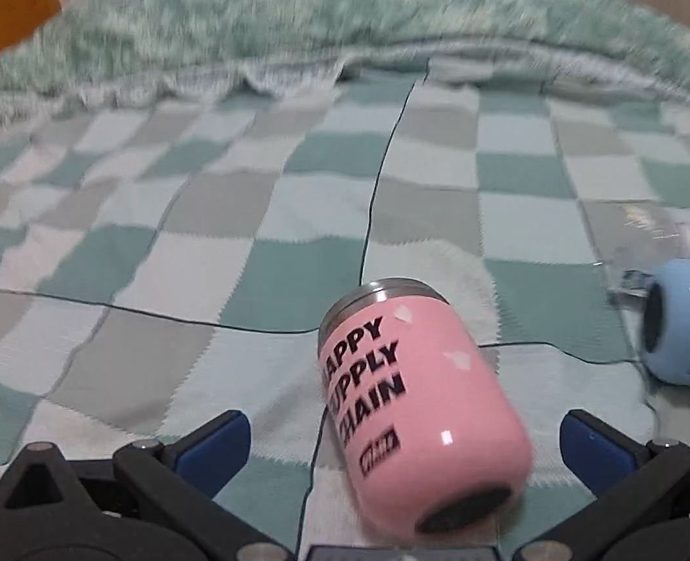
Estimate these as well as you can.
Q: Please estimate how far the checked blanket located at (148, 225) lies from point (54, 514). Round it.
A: 16 inches
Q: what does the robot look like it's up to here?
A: it looks like it's lining up its open gripper to pick up the pink cup.
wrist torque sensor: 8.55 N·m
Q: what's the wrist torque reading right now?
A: the wrist torque sensor reads 8.55 N·m.
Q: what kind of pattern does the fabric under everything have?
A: patchwork-like checks
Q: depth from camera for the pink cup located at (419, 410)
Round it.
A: 7 inches
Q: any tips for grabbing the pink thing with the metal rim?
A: grip both sides firmly, it's smooth and rounded
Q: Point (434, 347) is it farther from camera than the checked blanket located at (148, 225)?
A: no
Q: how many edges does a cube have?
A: a cube has 12 edges.
